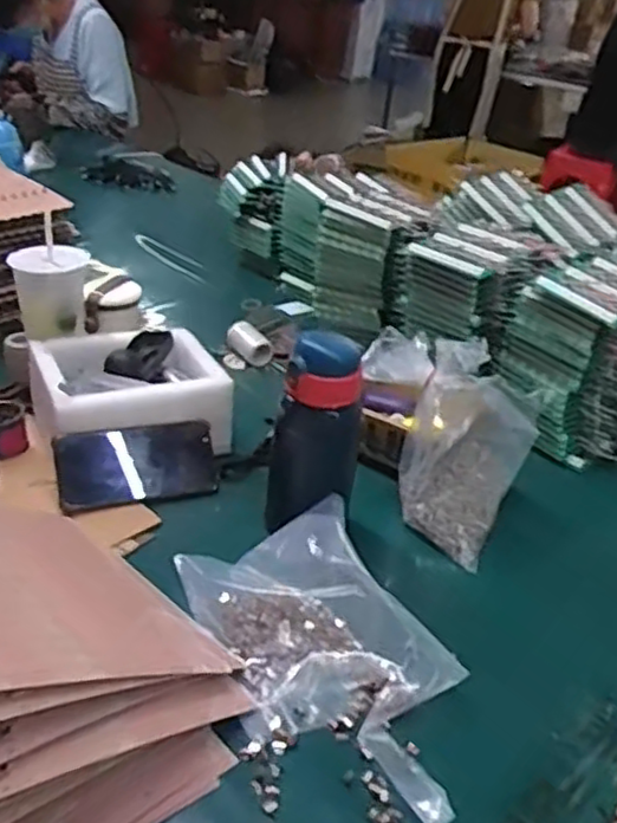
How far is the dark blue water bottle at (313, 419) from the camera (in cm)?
73.8
